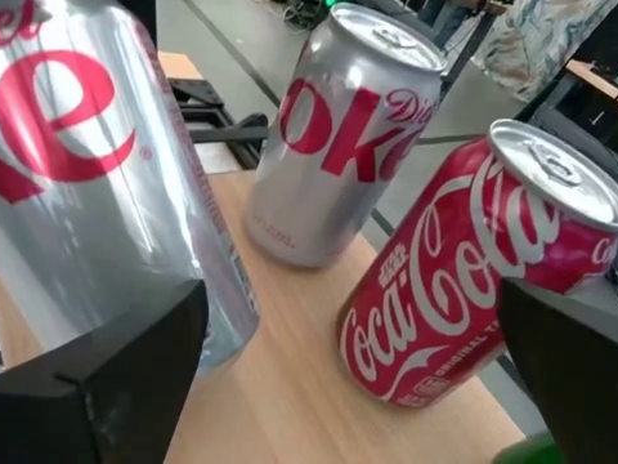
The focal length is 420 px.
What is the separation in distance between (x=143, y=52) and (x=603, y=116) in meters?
2.848

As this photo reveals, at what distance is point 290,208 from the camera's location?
8.29 inches

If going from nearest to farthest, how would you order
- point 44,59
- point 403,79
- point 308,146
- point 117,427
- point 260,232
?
point 117,427 < point 44,59 < point 403,79 < point 308,146 < point 260,232

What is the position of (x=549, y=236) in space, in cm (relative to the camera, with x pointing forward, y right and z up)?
(12.1, 7.1, -0.1)

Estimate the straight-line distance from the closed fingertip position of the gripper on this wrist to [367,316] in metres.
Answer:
0.074

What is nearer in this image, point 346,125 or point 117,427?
point 117,427

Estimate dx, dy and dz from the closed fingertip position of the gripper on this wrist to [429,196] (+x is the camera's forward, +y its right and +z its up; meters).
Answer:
(0.043, 0.033, 0.031)

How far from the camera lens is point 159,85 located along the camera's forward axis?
0.368 feet

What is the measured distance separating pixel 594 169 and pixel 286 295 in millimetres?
147

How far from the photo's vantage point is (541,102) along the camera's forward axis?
2.468 meters

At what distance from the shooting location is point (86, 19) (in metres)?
0.098

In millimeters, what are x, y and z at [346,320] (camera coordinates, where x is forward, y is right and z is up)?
(195, 18, -41)

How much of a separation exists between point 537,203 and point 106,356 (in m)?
0.117

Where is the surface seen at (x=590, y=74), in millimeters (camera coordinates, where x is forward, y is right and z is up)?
(2231, 1539, 862)

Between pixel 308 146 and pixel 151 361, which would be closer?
pixel 151 361

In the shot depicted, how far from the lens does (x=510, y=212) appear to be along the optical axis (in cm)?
12.4

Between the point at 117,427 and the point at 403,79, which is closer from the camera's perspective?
the point at 117,427

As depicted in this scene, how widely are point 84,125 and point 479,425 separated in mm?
212

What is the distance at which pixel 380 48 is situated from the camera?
0.517ft

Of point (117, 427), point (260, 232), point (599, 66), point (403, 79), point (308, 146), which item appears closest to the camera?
point (117, 427)

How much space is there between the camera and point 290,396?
0.594 feet

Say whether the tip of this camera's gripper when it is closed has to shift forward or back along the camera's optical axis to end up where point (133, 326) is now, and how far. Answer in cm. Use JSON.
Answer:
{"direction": "back", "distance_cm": 3.3}

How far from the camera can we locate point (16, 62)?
0.095 m

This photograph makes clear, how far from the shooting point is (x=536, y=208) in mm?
121

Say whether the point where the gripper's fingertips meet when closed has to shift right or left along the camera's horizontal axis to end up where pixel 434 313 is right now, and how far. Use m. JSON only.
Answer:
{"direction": "right", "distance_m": 0.034}

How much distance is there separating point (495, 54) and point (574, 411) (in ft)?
14.463

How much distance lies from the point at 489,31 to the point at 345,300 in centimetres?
438.4
